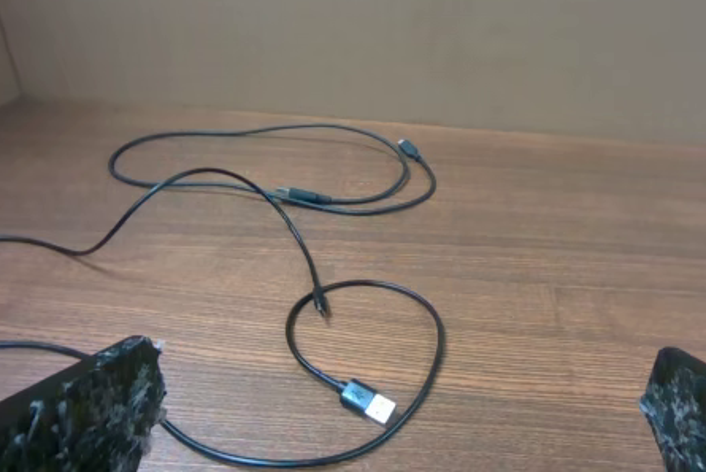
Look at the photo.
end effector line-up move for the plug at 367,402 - 0.02 metres left / 0.16 metres down.
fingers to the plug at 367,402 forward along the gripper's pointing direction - 0.13 metres.
